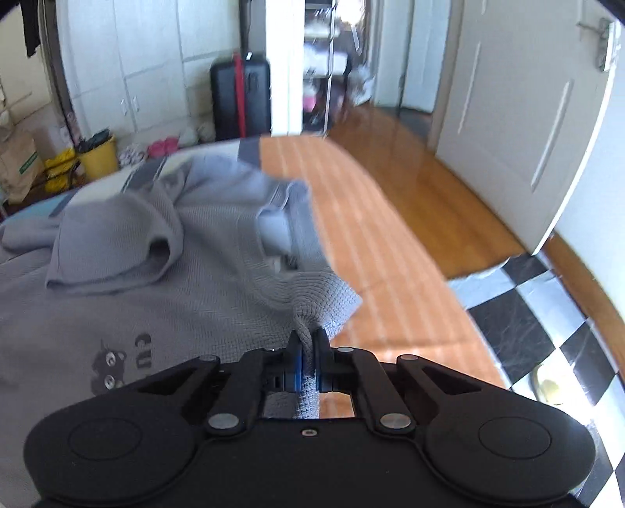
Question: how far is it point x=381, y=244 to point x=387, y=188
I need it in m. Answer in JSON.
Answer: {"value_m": 0.994}

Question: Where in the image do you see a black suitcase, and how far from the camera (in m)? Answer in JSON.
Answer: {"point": [238, 98], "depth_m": 0.851}

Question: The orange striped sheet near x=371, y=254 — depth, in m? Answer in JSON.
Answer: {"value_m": 0.290}

